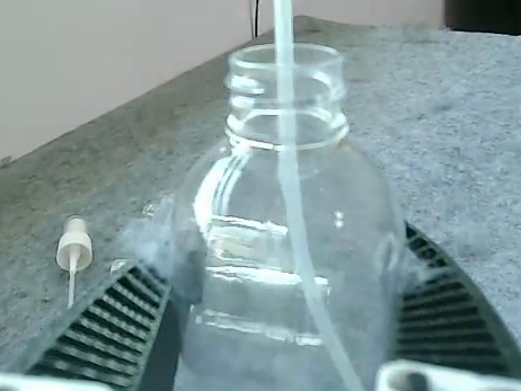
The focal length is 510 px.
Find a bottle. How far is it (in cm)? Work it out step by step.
Location: (257, 369)
Opposite edges: (173, 237), (403, 237)
Size in the image = 403 − 173 = 230 px
Physical size ≈ 4.9 cm
Distance = focal length × physical size / size in the image = 510 × 4.9 / 230 = 10.9 cm
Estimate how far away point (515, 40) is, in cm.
55.9
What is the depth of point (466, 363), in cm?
8.3
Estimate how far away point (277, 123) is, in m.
0.100
